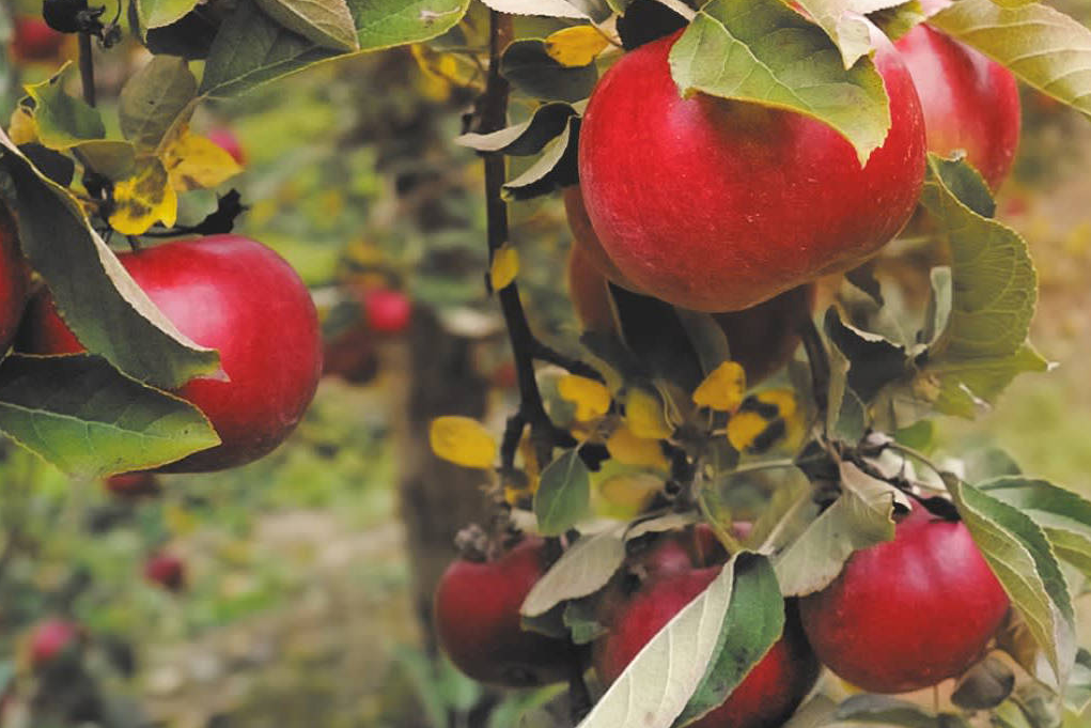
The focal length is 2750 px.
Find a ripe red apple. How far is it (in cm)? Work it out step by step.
Location: (735, 185)
Opposite edges: (578, 180), (916, 194)
Apparent size = √((916 - 578)² + (194 - 180)²) = 338 px
Real size ≈ 7.7 cm
Distance = focal length × real size / apparent size = 2750 × 7.7 / 338 = 62.6 cm
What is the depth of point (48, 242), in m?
0.66
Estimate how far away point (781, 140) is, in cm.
62.5
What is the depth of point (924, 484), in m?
0.73
